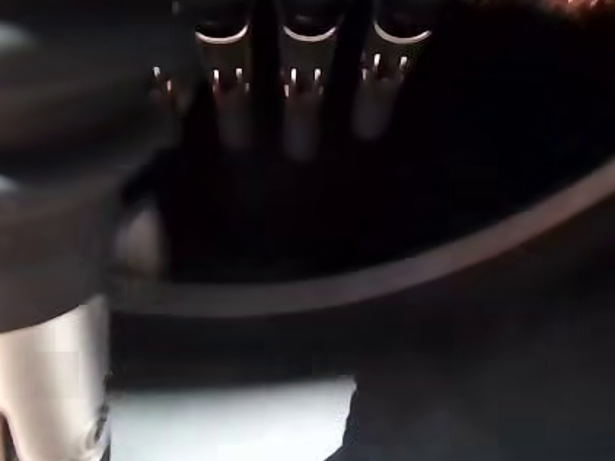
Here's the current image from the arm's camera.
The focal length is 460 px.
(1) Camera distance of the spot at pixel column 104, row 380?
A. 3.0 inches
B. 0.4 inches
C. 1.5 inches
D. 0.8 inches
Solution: A
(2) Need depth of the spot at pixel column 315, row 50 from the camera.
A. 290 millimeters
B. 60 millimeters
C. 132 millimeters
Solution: C
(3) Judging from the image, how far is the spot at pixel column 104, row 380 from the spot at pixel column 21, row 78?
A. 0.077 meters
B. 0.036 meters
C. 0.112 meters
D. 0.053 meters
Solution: D
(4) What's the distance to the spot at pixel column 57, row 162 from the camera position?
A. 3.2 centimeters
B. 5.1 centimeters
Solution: B
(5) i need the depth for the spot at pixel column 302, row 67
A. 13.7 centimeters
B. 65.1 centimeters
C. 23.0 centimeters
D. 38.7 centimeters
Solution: A
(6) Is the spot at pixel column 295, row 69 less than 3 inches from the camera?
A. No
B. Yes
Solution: A
